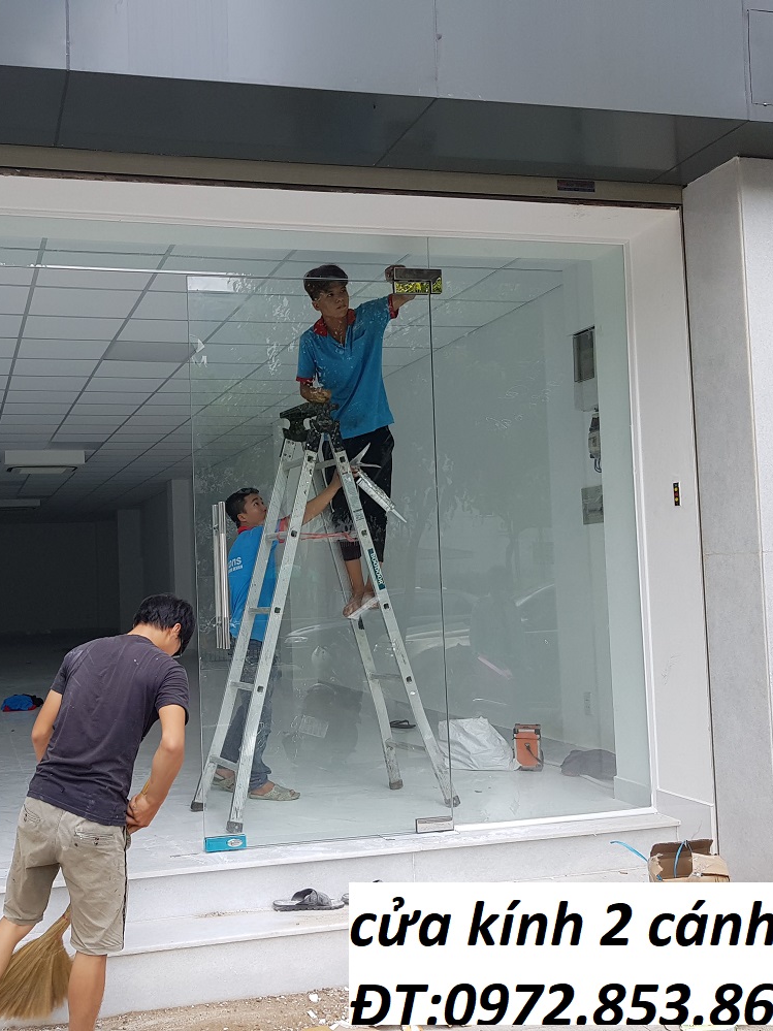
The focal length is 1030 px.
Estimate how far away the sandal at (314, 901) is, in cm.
384.0
